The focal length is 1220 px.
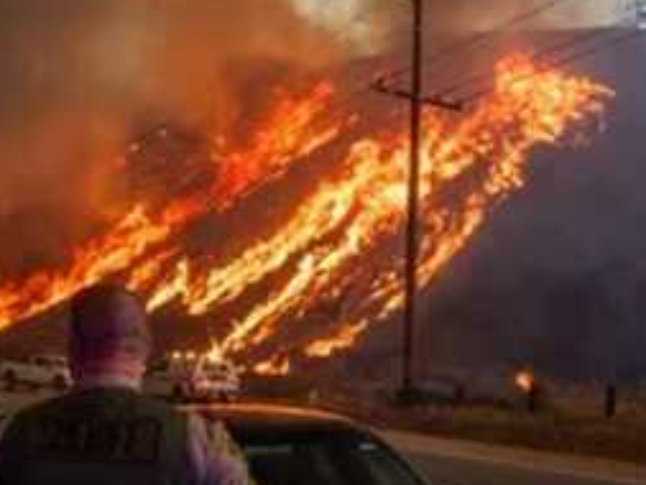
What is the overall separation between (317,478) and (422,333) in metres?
62.6

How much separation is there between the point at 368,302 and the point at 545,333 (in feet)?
37.8

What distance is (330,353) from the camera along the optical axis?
215ft

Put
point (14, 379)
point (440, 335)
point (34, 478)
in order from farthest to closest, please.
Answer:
point (440, 335)
point (14, 379)
point (34, 478)

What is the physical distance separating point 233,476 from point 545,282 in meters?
67.5

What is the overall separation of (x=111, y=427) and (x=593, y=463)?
20.6m

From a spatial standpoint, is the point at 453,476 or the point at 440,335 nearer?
the point at 453,476

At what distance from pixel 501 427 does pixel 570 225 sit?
48.0 meters

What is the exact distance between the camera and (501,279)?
71.1 metres

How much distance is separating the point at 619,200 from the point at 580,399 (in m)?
40.5

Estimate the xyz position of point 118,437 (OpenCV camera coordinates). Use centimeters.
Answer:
(-52, 50, 314)

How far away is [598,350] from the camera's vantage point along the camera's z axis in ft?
207

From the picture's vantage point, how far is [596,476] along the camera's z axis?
769 inches

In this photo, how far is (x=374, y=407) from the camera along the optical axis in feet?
126

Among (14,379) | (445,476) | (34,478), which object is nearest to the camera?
(34,478)

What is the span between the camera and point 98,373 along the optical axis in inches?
129

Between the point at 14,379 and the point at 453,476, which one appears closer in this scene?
the point at 453,476

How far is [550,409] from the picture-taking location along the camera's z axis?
33877 millimetres

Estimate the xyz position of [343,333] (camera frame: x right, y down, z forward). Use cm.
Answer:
(115, 510, 6964)

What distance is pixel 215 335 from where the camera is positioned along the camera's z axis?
249ft

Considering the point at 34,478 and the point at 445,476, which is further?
the point at 445,476

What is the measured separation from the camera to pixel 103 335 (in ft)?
10.7

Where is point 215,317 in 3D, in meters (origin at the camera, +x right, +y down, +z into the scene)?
(-6.90, 4.82, 78.92)
